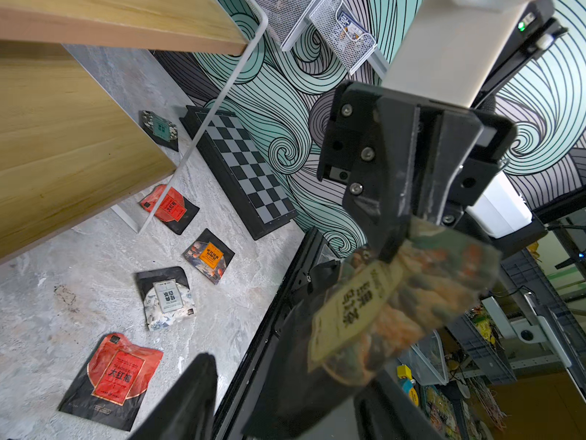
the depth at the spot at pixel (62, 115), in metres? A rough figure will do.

About 0.24 m.

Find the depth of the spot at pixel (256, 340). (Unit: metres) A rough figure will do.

About 0.48 m.

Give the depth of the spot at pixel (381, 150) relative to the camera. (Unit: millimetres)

About 122 mm.

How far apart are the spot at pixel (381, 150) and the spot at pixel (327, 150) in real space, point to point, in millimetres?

About 66 mm.

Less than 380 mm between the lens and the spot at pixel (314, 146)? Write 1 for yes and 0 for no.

0

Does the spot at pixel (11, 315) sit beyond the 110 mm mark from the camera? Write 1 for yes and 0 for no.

1

